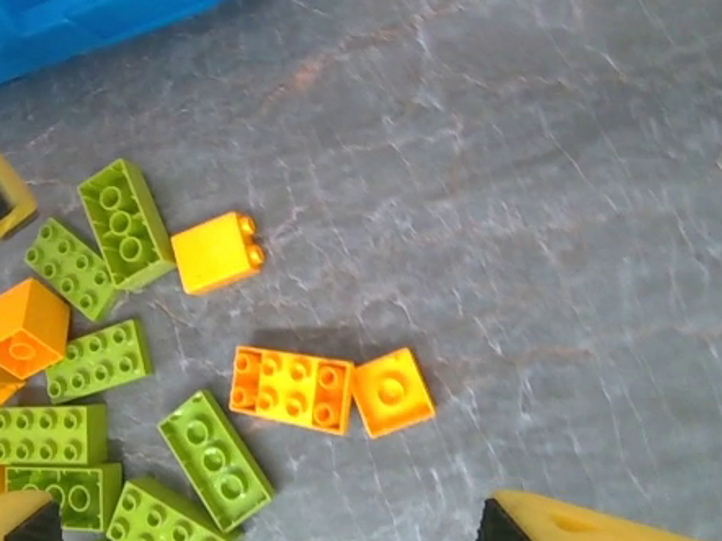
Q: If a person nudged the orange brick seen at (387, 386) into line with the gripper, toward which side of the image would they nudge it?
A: left
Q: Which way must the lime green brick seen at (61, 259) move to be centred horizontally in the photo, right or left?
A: right
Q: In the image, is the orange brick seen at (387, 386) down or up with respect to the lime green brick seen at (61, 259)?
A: down
